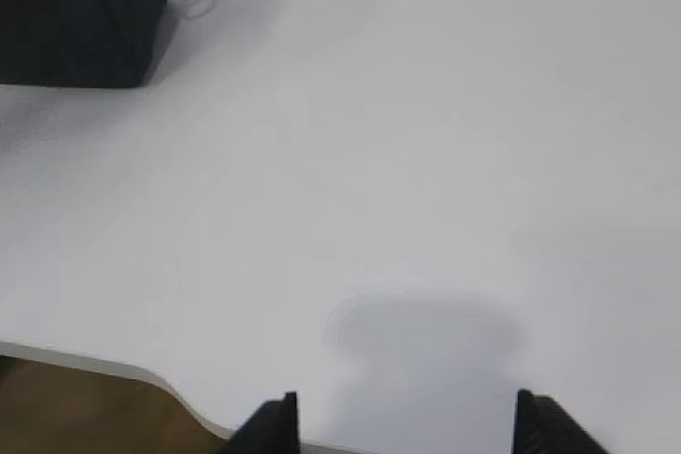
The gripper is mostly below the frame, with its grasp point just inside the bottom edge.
How far does the hand need to go straight ahead to be even with the bag at (67, 42)?
(a) 7.8 inches
(b) 15.3 inches
(b)
Teleop check: in the wrist view, should I jog up or down to line up with the bag at (67, 42), and how far?
(a) down 1.8 inches
(b) up 1.8 inches
(b)
Is the bag at (67, 42) on the left or right of the gripper as seen in the photo?
(a) left
(b) right
(a)
